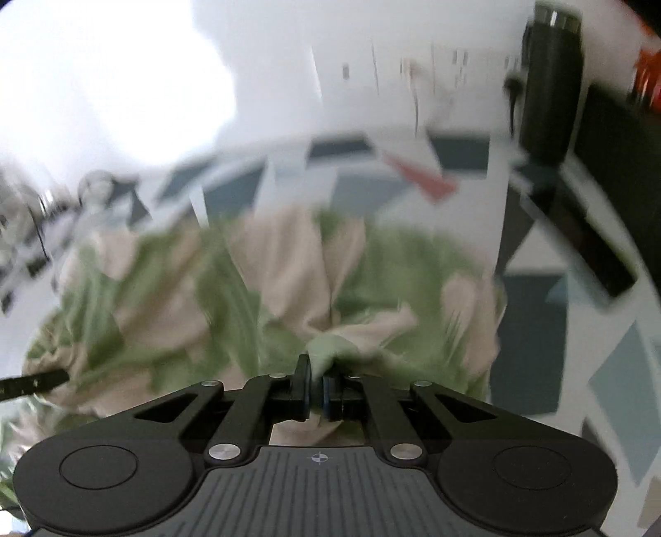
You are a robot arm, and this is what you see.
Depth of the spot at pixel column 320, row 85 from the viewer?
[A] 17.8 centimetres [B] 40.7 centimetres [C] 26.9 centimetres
[B] 40.7 centimetres
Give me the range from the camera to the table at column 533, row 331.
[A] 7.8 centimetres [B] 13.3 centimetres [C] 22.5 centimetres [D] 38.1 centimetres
[C] 22.5 centimetres
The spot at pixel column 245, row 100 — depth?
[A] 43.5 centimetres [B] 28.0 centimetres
[A] 43.5 centimetres
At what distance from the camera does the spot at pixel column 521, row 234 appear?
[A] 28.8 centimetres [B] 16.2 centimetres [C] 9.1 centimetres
[A] 28.8 centimetres
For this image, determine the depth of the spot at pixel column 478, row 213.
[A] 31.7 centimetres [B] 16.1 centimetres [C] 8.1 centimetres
[A] 31.7 centimetres
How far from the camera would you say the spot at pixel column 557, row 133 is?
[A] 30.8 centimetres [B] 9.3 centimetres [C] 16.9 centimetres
[A] 30.8 centimetres
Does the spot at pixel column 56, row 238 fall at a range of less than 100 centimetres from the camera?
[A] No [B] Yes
[B] Yes
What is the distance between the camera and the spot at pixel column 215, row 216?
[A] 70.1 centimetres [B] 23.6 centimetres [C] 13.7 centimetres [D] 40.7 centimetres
[D] 40.7 centimetres
